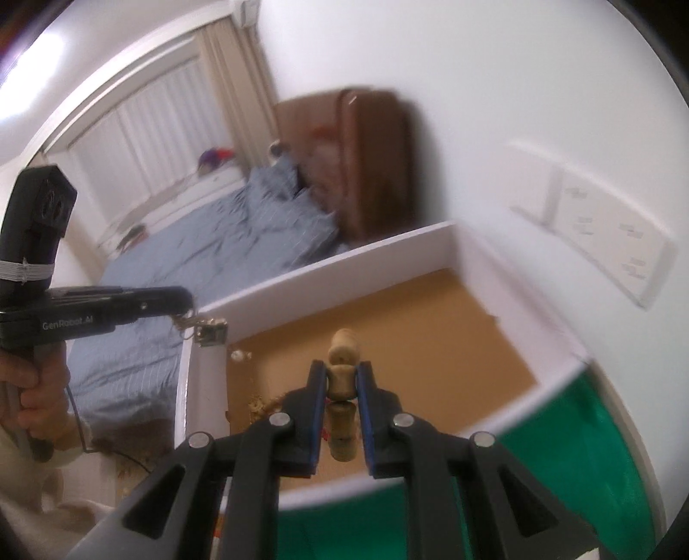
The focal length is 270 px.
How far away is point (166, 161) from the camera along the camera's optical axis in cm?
263.4

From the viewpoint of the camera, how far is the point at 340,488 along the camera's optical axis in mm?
186

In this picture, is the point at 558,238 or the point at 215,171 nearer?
the point at 558,238

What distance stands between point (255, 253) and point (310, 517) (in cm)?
101.6

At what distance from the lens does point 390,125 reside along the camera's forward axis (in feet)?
1.45

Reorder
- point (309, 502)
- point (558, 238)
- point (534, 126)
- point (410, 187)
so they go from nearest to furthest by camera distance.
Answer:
1. point (309, 502)
2. point (534, 126)
3. point (558, 238)
4. point (410, 187)

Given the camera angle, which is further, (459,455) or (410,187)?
(410,187)

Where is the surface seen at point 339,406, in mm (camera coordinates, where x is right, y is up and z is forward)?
(-1, -47, 108)

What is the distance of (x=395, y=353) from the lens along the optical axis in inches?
14.85

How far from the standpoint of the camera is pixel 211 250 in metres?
1.30

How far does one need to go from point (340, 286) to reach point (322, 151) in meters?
0.55

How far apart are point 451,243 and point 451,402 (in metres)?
0.27

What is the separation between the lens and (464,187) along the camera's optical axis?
0.41 meters

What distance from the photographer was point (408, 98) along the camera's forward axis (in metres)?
0.43

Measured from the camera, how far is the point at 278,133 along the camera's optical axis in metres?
2.20

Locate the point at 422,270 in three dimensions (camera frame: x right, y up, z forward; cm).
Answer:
(14.9, 4.8, 46.6)

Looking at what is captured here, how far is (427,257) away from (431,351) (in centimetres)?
17.2
